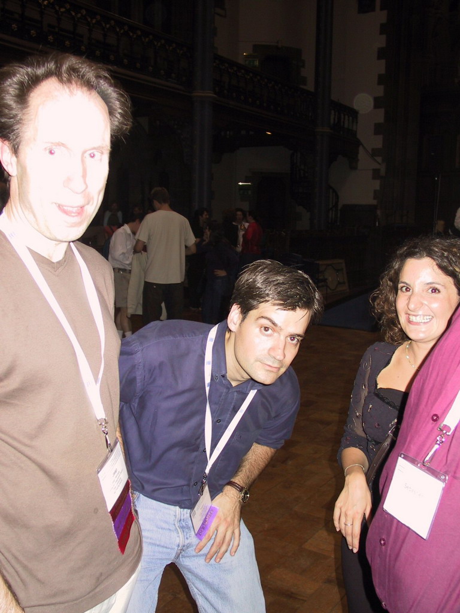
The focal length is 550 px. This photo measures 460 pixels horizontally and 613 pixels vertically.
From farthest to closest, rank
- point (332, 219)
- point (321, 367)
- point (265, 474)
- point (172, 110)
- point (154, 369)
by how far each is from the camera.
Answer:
point (332, 219) → point (172, 110) → point (321, 367) → point (265, 474) → point (154, 369)

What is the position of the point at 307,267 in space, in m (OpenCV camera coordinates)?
(1.35, -0.67, 9.64)

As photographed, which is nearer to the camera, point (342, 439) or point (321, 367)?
point (342, 439)

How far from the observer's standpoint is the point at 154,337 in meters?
1.81

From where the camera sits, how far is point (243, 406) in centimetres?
186

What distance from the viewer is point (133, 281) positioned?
20.5 ft

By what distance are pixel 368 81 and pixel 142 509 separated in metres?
16.0

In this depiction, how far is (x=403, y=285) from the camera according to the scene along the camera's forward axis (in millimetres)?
1967

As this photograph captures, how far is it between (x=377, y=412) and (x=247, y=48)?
14.8 meters

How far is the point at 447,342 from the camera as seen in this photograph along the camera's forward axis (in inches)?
48.4

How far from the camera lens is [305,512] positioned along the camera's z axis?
330 cm

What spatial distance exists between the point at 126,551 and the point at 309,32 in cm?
1696

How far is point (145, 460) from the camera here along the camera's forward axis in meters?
1.82

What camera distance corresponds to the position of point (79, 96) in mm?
1233

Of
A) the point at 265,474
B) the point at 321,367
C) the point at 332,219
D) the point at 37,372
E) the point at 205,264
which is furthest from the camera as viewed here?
the point at 332,219

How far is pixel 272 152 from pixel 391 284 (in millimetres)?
14266

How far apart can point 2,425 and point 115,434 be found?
0.33 metres

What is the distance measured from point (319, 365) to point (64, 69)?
5448mm

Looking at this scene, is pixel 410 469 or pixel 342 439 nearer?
pixel 410 469

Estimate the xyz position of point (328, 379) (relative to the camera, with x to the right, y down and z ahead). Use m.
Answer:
(1.04, 0.77, 5.86)

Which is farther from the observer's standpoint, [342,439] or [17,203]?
[342,439]

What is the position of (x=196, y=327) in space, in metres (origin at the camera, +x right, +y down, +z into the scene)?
(-0.12, 0.07, 1.90)

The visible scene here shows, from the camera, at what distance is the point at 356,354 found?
270 inches
